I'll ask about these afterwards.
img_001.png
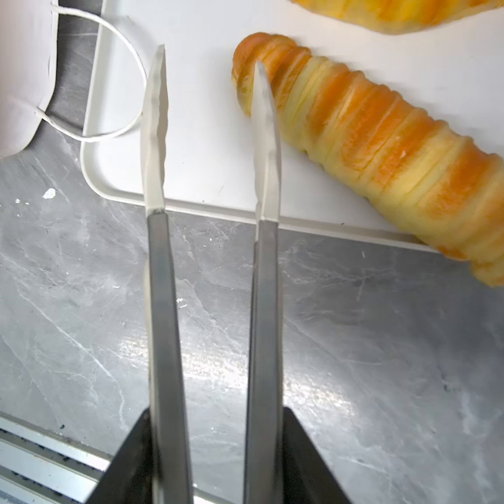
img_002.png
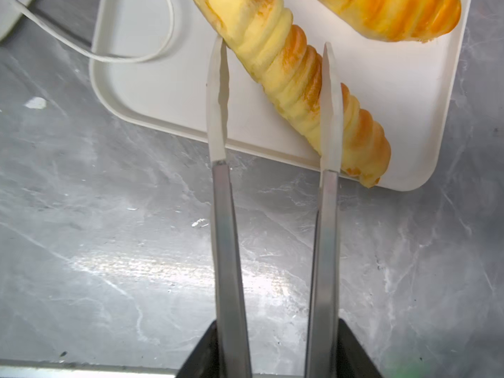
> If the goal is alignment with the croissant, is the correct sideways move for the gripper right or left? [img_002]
Right.
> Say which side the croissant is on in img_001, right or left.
Right.
